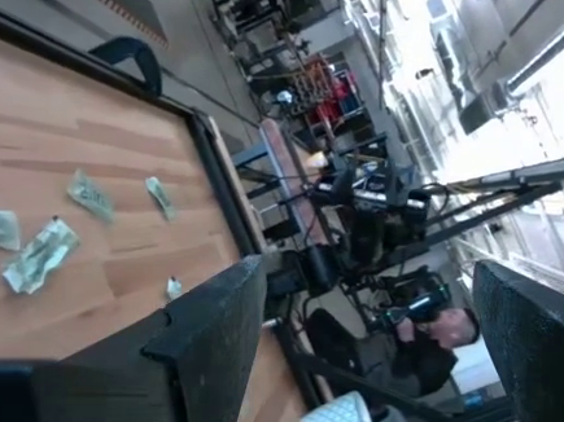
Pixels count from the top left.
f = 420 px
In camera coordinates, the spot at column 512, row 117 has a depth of 3.80 m.
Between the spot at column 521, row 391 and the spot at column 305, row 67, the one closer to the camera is the spot at column 521, row 391.
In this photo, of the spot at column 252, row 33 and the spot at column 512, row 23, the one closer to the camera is the spot at column 512, row 23.
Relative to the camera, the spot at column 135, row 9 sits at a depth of 3.27 m.
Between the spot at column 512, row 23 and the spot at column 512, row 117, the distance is 0.90 m.
